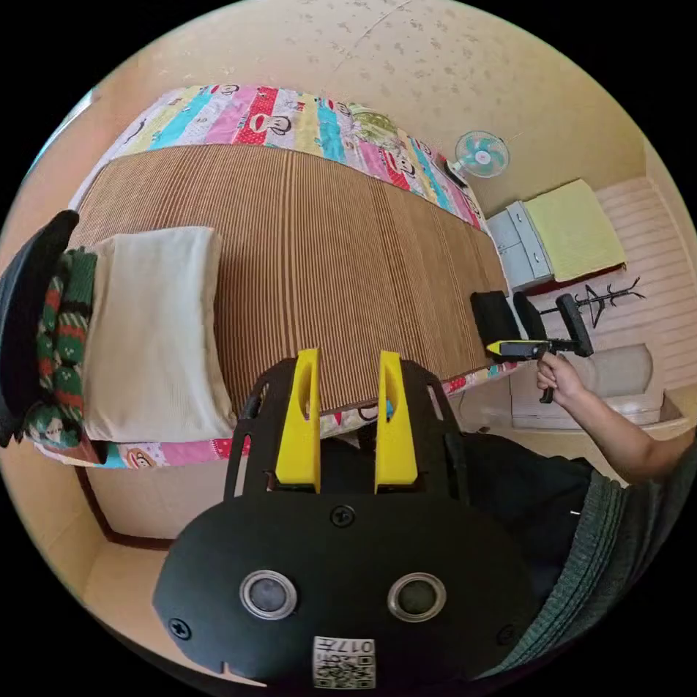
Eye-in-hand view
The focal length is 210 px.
What's the range from the camera to point (449,181)?
a: 106 cm
b: 153 cm
-> a
How far is point (228,345) from me, looking through this camera?
a: 63 cm
b: 43 cm
-> b
What's the range from the camera to the brown ribbed bamboo mat located at (327,247)?
a: 58 cm
b: 117 cm
-> a
What distance is there between the brown ribbed bamboo mat located at (327,247) and point (426,222)?
a: 99 cm
b: 56 cm
-> b
Find the distance between point (423,282) and the camera.
a: 158 cm
b: 108 cm
c: 232 cm
d: 74 cm
-> d
